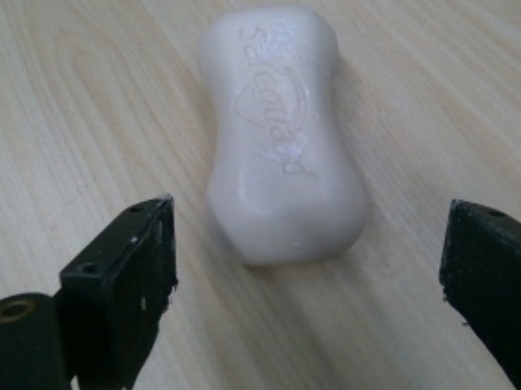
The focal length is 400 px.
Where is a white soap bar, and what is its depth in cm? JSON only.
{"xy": [285, 193], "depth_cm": 11.6}
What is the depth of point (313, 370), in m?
0.128
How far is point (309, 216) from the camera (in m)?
0.116
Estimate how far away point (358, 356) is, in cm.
13.0
